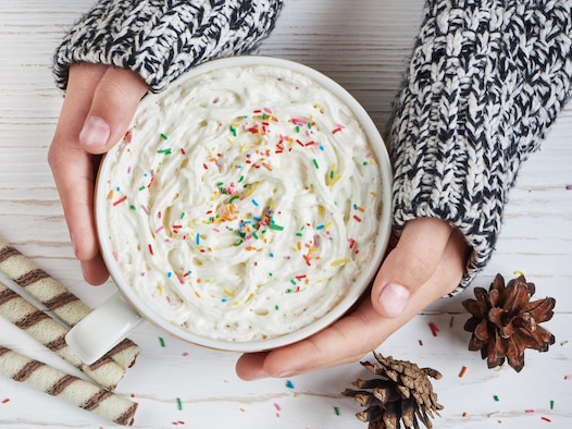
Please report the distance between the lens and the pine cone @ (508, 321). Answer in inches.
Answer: About 18.5 inches.
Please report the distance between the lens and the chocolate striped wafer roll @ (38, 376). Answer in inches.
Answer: About 19.2 inches.
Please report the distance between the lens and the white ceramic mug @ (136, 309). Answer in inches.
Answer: About 16.4 inches.
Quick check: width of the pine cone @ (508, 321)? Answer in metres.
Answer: 0.044 metres or so.
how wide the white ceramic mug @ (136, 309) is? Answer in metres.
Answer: Looks like 0.116 metres.
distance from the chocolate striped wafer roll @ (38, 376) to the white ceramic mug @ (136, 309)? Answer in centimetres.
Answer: That's roughly 9.6 centimetres.
